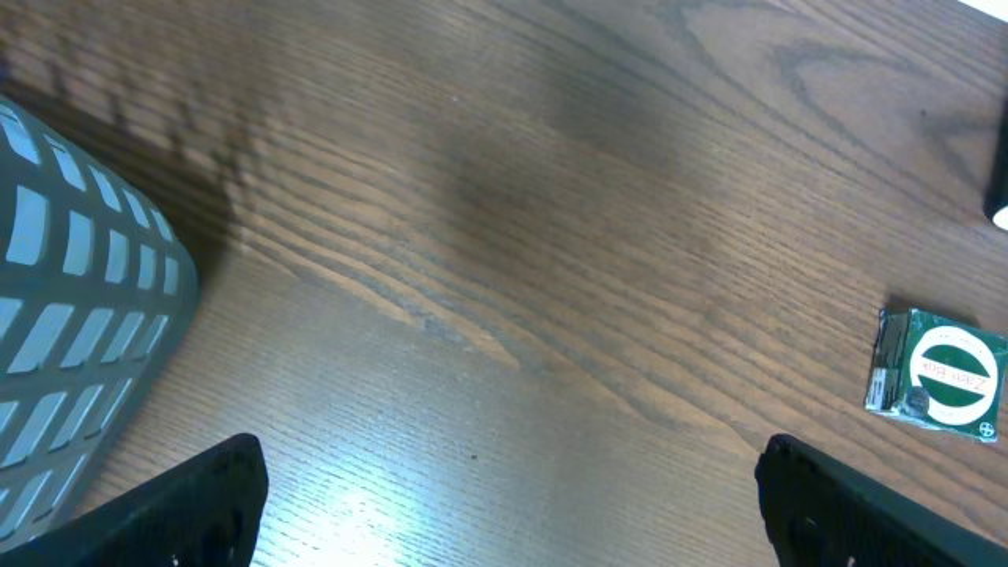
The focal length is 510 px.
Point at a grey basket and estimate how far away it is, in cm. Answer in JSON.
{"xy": [100, 296], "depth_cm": 18.5}
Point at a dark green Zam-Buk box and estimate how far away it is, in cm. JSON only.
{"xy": [939, 364], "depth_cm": 29.4}
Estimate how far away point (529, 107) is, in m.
0.32
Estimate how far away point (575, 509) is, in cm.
28.6
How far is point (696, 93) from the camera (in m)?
0.33
